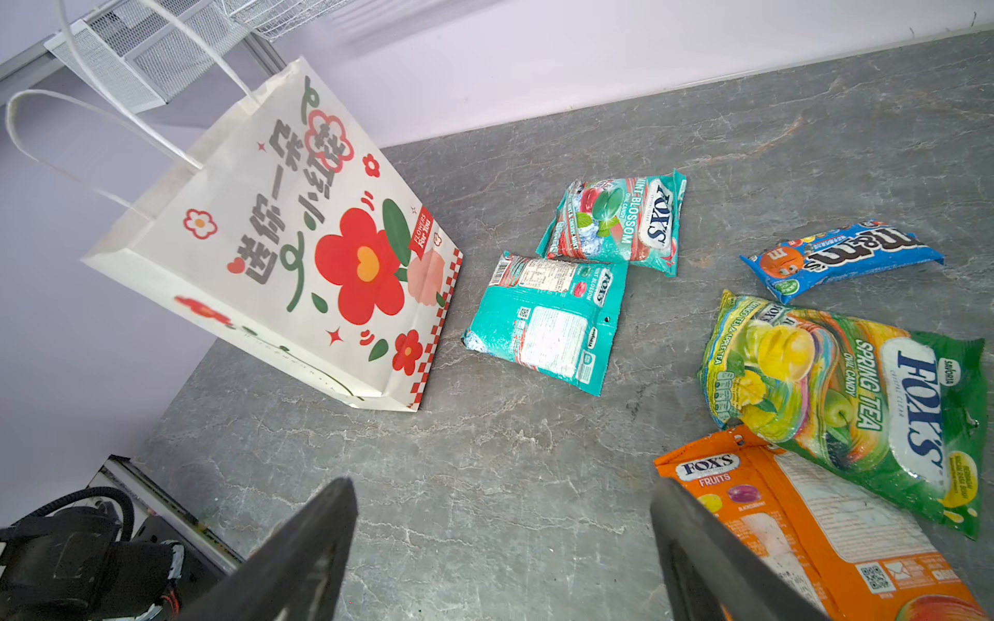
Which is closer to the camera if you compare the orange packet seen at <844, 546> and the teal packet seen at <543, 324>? the orange packet
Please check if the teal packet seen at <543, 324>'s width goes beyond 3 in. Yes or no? yes
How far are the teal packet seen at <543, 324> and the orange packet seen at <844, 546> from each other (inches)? 9.8 in
